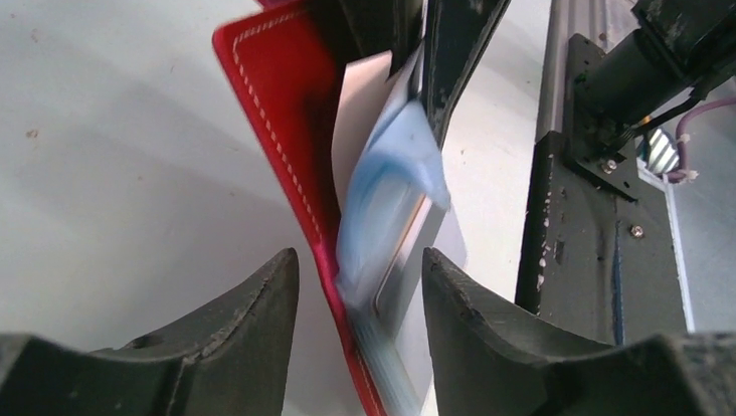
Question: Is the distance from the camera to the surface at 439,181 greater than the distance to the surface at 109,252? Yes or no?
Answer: No.

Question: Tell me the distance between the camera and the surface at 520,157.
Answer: 31.8 centimeters.

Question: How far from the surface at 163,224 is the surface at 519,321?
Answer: Straight line: 15.8 centimeters.

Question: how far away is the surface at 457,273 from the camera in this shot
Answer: Depth: 11.6 centimeters.

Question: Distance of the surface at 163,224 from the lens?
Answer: 18.8 centimeters, roughly.

